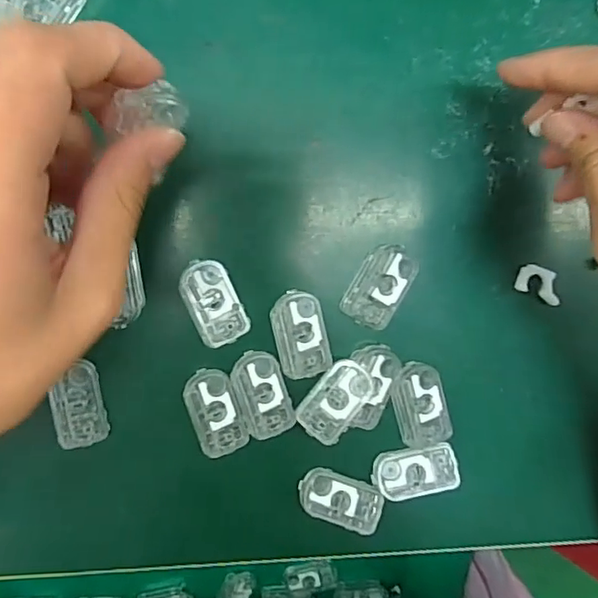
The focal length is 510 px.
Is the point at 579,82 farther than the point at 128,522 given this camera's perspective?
No

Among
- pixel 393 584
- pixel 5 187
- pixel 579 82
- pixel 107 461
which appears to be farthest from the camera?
pixel 393 584

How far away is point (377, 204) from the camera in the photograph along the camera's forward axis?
0.224 m

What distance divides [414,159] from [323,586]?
294mm

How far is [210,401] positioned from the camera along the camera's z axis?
0.712 ft

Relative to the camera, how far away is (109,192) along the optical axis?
0.438ft

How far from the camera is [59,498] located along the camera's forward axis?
0.267 m

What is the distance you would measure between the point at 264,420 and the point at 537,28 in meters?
0.204

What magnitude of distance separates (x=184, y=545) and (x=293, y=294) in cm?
17.2

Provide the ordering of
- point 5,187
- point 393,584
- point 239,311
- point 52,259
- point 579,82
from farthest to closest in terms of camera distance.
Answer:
point 393,584 → point 239,311 → point 579,82 → point 52,259 → point 5,187

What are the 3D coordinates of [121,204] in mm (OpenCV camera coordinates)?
(-50, -26, 136)

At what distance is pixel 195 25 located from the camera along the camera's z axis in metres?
0.202

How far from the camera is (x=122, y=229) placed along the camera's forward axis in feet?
0.453

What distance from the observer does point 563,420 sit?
254mm

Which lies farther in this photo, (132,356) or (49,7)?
(132,356)

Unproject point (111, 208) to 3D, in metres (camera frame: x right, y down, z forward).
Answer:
(-0.052, -0.025, 0.134)

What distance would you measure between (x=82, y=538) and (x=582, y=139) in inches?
11.57

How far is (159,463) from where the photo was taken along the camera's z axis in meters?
0.297

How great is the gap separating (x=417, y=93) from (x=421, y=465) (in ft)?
0.533

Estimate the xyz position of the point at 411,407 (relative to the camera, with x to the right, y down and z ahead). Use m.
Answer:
(0.047, 0.047, 0.231)

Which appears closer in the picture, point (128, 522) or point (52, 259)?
point (52, 259)

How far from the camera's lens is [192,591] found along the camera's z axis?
0.365 metres

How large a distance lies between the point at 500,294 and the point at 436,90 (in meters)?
0.094
